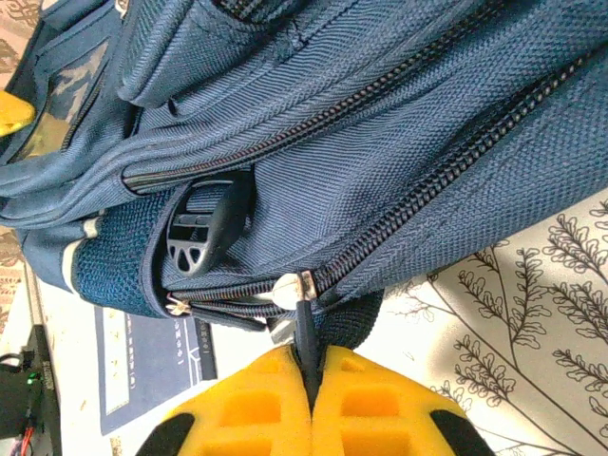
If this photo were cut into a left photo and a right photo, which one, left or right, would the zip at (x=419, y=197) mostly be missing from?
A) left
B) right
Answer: A) left
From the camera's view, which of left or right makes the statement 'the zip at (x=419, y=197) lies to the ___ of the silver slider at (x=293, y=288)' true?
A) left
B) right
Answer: B) right
